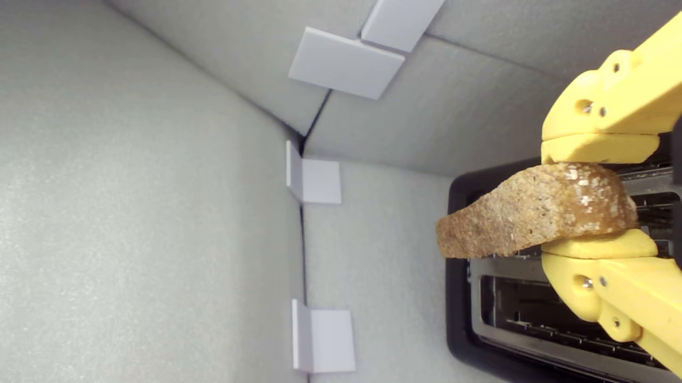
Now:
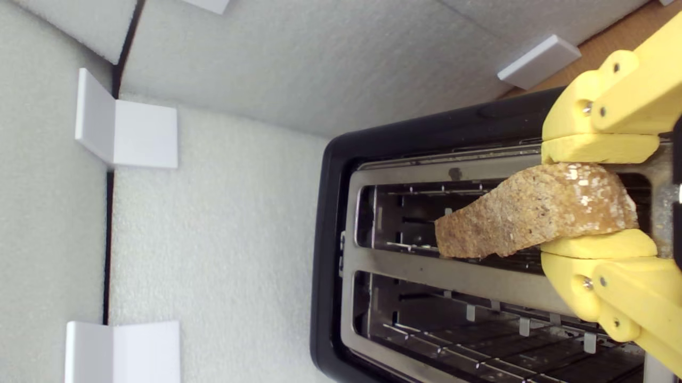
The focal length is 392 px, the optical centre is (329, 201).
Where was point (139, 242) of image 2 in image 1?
[321, 255]
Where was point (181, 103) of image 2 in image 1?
[341, 158]
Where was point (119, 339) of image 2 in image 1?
[315, 318]
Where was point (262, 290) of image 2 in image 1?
[405, 295]
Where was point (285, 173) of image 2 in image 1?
[416, 206]
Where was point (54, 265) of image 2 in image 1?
[283, 263]
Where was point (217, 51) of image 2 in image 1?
[370, 122]
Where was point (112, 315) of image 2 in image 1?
[309, 302]
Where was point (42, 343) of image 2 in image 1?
[281, 309]
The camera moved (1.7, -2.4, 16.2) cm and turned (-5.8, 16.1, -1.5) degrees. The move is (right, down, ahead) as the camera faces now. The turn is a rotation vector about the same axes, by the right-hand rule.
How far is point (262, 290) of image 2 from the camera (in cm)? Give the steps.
Same point in image 1: (405, 295)
Lens distortion: small
With the camera's turn undone = (405, 295) rotated by (5.8, -16.1, 1.5) degrees = (291, 253)
Shift in y = 253 − 290 = -37 px
Pixels from centre = 253 − 201 = 52 px
Depth = (focal length × move down − pixels from centre × move ahead) / shift = (392 × (-2.4) − 52 × 16.2) / (-37) = (-940.8 − 842.4) / (-37) = -1783.2 / (-37) = 48.2 cm
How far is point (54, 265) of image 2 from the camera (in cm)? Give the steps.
Same point in image 1: (283, 263)
Lens distortion: small
With the camera's turn undone = (283, 263) rotated by (5.8, -16.1, 1.5) degrees = (164, 223)
Shift in x = 164 − 54 = 110 px
Pixels from centre = 164 − 329 = -165 px
Depth = (focal length × move right − pixels from centre × move ahead) / shift = (392 × 1.7 − (-165) × 16.2) / 110 = (666.4 − (-2673)) / 110 = 3339.4 / 110 = 30.4 cm
